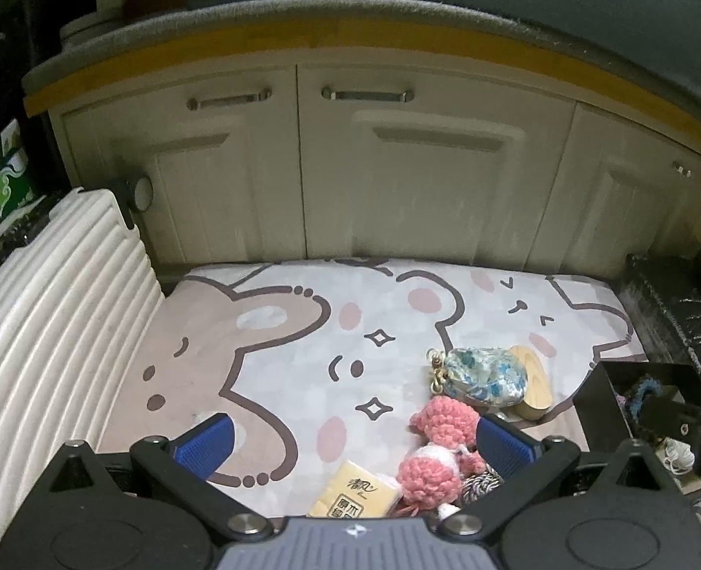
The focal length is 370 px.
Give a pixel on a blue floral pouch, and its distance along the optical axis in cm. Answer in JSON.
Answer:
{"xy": [486, 378], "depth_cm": 32.5}

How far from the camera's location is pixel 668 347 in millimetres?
372

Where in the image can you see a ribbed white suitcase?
[46, 327]

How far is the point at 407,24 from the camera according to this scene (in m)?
0.312

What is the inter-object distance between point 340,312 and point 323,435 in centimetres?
16.2

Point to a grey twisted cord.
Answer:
[481, 487]

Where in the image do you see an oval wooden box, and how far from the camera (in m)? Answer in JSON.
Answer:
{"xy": [533, 383], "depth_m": 0.344}

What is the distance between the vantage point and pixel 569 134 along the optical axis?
0.366 meters

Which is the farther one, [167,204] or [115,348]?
[167,204]

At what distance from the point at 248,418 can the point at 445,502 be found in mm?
203

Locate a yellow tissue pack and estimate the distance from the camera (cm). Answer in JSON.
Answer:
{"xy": [354, 496], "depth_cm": 25.1}

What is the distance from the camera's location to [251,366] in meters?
0.377

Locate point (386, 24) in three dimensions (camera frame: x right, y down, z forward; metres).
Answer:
(0.036, -0.285, 0.315)

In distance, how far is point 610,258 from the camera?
1.547 ft

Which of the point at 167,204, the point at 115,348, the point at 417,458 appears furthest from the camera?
the point at 167,204

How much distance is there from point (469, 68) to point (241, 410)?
17.45 inches

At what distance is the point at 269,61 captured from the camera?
0.358 meters

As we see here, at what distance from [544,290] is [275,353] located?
39.7 centimetres

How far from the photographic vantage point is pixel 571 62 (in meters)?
0.300

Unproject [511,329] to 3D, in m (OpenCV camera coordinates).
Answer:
(0.208, 0.054, 0.430)

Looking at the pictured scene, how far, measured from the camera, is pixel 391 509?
0.244 metres

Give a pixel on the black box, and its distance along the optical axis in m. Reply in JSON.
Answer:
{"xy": [602, 405], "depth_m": 0.289}
